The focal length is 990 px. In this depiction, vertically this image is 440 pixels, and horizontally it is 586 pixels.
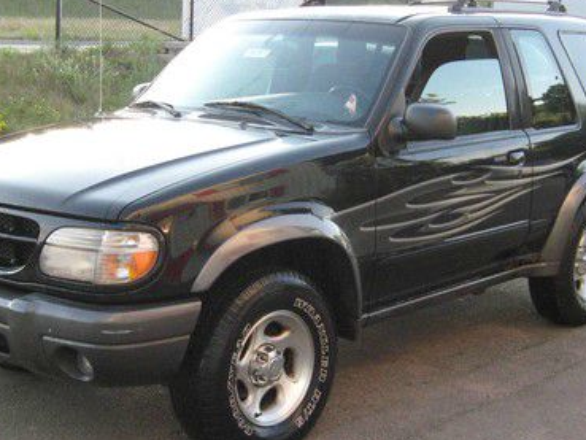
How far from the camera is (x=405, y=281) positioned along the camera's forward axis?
190 inches

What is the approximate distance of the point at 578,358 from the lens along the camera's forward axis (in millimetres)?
5640

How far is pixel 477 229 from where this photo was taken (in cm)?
516

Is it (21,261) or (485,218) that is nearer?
(21,261)

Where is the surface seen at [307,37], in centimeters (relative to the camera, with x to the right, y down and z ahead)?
(7, -94, 510)

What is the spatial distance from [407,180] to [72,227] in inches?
66.8

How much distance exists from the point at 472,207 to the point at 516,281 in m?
2.41

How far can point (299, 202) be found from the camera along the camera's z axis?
4149 mm

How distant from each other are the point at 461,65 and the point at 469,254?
38.5 inches

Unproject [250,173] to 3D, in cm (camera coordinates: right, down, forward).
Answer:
(-17, -18, 396)

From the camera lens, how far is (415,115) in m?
4.48

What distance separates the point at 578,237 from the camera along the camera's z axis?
5921mm

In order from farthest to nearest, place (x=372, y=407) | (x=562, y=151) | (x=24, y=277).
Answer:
1. (x=562, y=151)
2. (x=372, y=407)
3. (x=24, y=277)

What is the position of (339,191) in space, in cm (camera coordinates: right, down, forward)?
(20, -12, 434)

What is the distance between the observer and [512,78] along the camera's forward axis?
5.42 m

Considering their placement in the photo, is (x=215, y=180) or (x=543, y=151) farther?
(x=543, y=151)

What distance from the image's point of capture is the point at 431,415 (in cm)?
471

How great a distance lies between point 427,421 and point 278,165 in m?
1.46

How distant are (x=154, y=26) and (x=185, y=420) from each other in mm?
16213

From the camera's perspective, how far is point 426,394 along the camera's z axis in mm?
4984

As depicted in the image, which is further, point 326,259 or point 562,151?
point 562,151

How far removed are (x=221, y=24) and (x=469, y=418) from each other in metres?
2.63

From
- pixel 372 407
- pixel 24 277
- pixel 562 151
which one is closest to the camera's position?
pixel 24 277
